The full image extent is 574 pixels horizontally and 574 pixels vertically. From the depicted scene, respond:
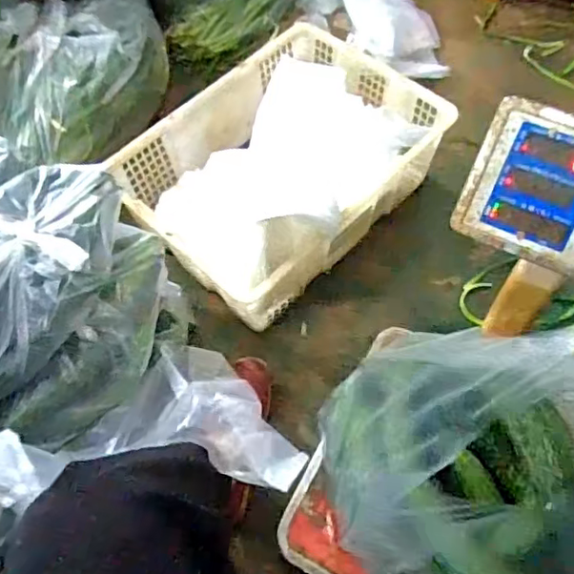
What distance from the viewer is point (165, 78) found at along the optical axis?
4.031 ft

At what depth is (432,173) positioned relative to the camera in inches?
43.45

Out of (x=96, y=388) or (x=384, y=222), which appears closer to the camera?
(x=96, y=388)

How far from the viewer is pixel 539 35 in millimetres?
1261

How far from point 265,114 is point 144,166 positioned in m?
0.23

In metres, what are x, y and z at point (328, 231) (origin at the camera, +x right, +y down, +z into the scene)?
(0.062, -0.084, 0.875)

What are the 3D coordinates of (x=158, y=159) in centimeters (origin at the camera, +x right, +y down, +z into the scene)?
(-22.2, -22.0, 100.4)

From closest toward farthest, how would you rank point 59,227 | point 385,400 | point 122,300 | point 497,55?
point 385,400
point 59,227
point 122,300
point 497,55

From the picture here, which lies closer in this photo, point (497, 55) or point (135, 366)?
point (135, 366)

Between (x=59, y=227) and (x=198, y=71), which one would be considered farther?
(x=198, y=71)

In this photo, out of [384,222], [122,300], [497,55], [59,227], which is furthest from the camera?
[497,55]

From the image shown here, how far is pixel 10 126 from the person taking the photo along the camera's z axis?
99.9 centimetres

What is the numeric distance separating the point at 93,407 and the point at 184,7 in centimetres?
88.2

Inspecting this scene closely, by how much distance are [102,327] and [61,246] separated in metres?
0.12

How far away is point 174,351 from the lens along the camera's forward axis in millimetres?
797

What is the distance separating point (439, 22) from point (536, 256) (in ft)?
2.85

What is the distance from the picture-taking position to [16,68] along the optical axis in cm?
104.3

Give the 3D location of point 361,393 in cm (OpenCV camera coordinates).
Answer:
(8.1, 11.6, 63.1)

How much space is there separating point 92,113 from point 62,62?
0.331 ft

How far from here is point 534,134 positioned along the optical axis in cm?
59.3

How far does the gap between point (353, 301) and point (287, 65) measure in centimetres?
41.6

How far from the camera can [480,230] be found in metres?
0.63

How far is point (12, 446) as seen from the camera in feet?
1.77
